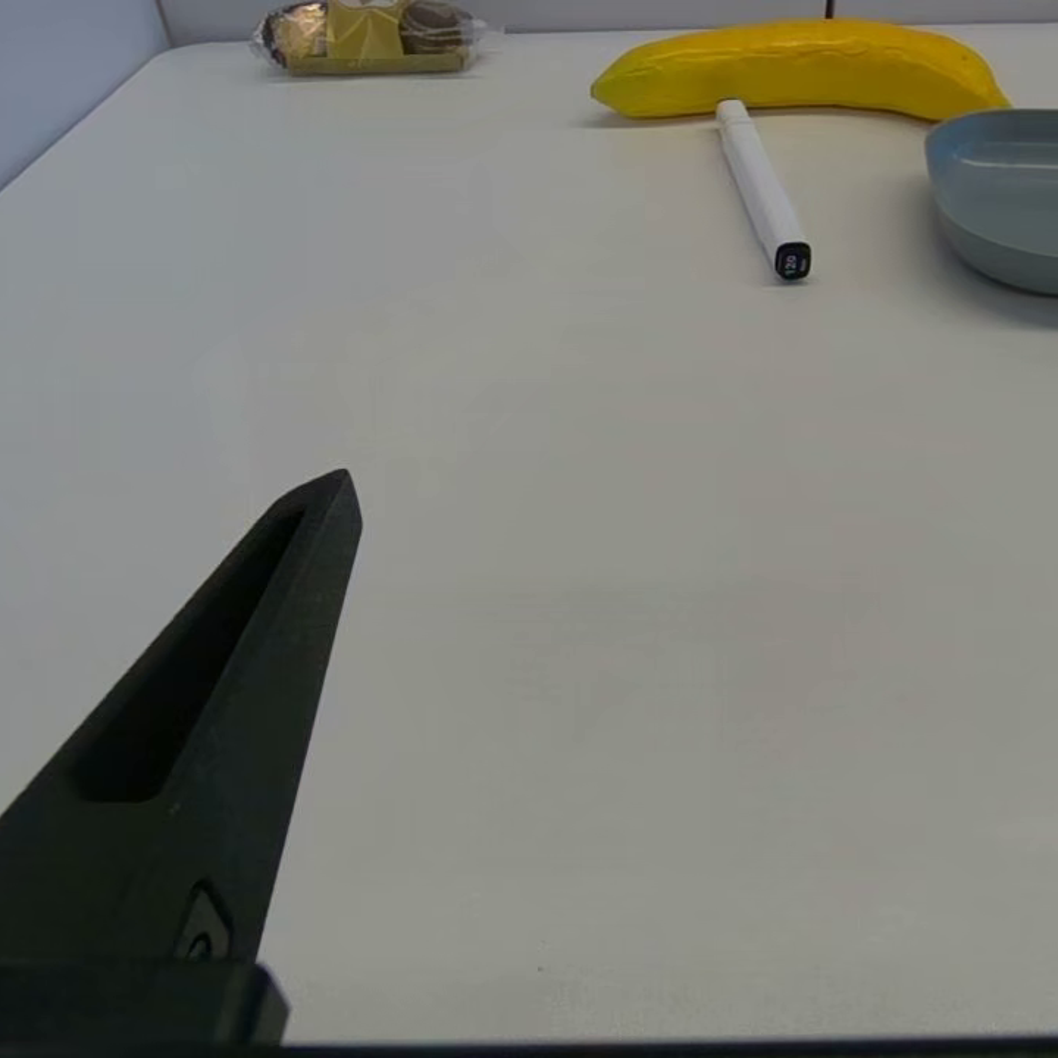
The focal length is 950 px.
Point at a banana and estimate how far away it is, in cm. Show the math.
Position in the image: (816, 60)
Edge pixels: (609, 67), (989, 71)
Apparent size = sqrt((989 - 609)^2 + (71 - 67)^2) = 380 px
Real size: about 18.0 cm
Distance from the camera = focal length * real size / apparent size = 950 * 18.0 / 380 = 45.0 cm
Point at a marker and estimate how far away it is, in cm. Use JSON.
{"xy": [770, 210], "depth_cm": 37.1}
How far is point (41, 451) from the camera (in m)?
0.297
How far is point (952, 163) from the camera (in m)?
0.396
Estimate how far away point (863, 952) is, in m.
0.174
